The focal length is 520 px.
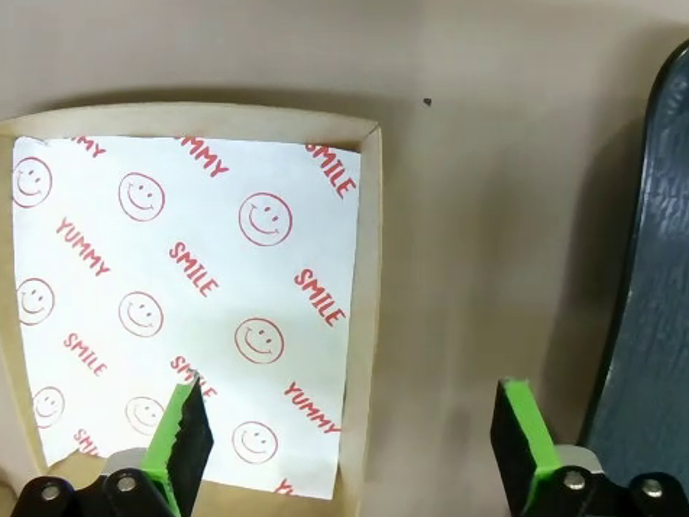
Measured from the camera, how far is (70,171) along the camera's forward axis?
0.535 feet

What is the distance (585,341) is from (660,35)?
0.108 metres

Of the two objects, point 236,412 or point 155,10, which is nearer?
point 155,10

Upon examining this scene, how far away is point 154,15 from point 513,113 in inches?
4.75

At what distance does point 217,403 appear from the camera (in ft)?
0.625

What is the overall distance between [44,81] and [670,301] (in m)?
0.236

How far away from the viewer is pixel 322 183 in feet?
0.529

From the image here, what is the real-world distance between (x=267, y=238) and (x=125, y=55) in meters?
0.080

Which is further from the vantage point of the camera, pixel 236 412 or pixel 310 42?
pixel 236 412

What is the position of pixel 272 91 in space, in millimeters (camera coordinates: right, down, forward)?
(-22, -52, 158)

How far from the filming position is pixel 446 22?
0.480ft

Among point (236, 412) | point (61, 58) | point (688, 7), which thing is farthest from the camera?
point (236, 412)

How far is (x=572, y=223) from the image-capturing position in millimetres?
160

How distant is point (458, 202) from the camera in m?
0.162

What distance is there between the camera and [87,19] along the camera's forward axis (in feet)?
0.511

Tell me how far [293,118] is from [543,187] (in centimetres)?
8.1

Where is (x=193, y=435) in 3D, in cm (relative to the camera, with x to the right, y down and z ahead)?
(-3.9, 4.6, 12.8)

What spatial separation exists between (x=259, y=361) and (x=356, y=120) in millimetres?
90

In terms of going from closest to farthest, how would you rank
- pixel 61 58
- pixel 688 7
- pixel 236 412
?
pixel 688 7 → pixel 61 58 → pixel 236 412

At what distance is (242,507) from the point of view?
7.41 inches

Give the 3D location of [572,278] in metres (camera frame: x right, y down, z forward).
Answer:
(0.077, 0.007, 0.166)

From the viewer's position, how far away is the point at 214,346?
0.602ft
